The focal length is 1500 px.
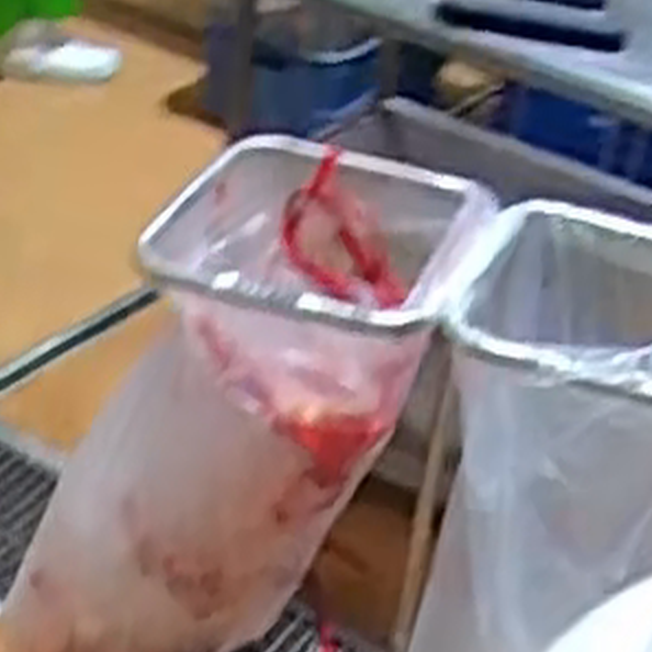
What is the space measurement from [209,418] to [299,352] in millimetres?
196

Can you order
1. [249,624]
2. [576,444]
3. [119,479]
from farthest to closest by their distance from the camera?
[249,624], [119,479], [576,444]

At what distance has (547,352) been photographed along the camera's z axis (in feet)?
4.29

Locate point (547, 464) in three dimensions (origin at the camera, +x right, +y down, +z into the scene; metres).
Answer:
(0.207, 0.129, 1.406)

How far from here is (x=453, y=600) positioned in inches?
60.28

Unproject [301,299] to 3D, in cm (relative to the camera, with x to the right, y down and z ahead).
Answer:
(-2.2, -2.4, 135.6)

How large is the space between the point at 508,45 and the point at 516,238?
38.6cm

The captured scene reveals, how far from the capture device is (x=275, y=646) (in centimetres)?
205.3

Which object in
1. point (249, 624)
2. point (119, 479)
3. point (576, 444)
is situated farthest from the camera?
point (249, 624)

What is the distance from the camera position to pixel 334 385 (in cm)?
146.9

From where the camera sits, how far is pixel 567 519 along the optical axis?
1470 mm

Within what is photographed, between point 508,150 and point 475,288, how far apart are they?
31.31 inches

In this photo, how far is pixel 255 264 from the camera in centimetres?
157.7

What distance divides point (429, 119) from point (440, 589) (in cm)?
98.5

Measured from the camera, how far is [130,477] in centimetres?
161.9

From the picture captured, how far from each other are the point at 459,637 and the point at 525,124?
5.001ft

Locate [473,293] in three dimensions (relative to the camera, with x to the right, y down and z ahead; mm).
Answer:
(135, -30, 1380)

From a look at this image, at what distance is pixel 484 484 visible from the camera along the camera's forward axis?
4.672 feet

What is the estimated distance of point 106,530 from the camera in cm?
163.8

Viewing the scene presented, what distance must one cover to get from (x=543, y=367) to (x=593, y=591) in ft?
1.18

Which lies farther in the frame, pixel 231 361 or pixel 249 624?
pixel 249 624

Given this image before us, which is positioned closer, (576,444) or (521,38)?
(576,444)
